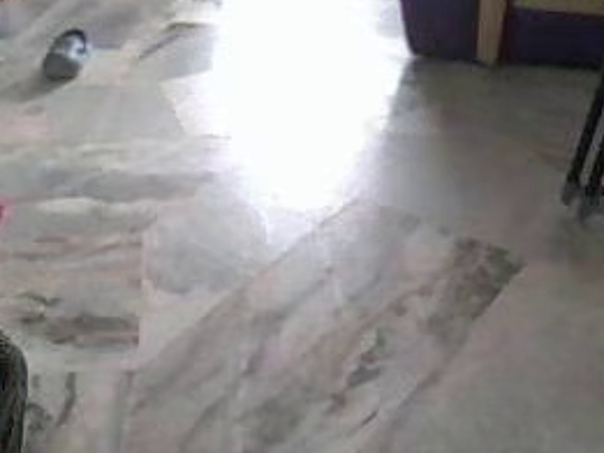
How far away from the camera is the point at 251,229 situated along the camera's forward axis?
4.424 feet

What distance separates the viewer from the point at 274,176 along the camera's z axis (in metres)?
1.466

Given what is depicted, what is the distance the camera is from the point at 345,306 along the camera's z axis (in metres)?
1.209

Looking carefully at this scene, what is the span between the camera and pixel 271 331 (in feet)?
3.826

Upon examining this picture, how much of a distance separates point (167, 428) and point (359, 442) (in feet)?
0.704

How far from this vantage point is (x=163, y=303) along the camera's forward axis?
3.984 feet

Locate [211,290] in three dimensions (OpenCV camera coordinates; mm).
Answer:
(-120, 85, 1237)

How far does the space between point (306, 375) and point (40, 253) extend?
0.448m

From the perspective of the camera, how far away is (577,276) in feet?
4.126

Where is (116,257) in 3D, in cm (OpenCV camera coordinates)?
(-25.8, 4.4, 129.8)

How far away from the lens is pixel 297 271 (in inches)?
50.00

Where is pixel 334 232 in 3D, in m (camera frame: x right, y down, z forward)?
(0.045, 0.010, 1.341)

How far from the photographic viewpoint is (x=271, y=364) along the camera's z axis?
1118 millimetres

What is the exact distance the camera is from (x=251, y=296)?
122.3 centimetres
